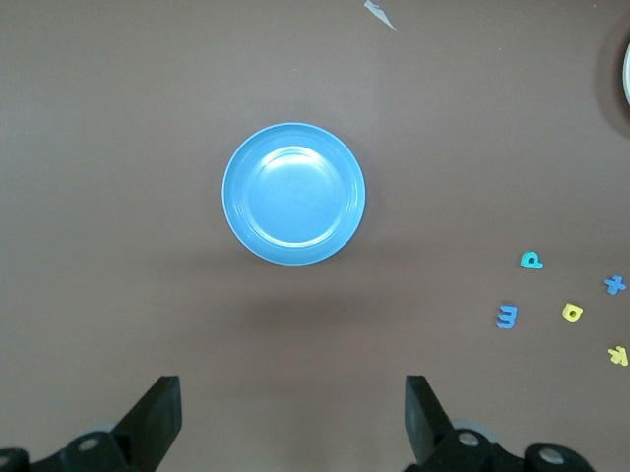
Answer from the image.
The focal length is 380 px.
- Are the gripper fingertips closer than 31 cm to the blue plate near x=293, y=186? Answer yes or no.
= No
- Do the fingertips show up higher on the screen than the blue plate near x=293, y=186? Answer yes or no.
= No
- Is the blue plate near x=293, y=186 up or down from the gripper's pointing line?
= Up
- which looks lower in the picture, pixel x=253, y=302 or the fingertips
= The fingertips
